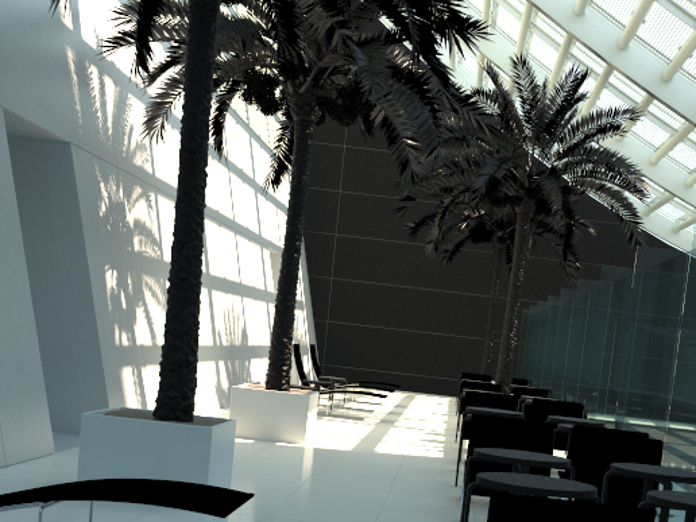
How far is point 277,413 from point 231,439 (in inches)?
207

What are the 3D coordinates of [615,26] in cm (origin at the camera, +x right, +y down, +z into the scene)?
(476, -410, 2164)

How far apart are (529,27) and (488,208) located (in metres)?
7.62

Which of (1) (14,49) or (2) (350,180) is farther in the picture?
(2) (350,180)

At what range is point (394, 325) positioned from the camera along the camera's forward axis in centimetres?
3417

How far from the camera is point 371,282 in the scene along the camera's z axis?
34362mm

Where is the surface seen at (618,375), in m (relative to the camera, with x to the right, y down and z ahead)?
(3.33, 1.38, 14.33)

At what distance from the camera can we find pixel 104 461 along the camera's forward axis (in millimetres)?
9107

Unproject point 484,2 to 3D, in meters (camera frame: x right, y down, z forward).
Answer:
(2.84, -5.19, 25.35)

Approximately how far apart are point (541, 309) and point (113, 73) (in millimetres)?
12354

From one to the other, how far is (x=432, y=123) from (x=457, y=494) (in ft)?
17.0

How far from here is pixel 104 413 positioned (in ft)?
31.7

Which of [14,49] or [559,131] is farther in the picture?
[559,131]

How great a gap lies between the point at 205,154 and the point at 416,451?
7.10 meters

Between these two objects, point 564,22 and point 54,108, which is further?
point 564,22

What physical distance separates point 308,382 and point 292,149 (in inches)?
244

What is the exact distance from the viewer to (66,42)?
14.4m

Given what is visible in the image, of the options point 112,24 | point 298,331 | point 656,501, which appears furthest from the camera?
point 298,331

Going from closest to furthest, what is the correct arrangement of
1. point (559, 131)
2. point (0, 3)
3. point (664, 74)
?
1. point (0, 3)
2. point (664, 74)
3. point (559, 131)

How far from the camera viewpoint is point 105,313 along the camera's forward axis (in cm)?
1410

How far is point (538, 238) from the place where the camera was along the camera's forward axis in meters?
34.0

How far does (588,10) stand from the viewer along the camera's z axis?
850 inches

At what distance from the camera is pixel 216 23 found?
991 cm
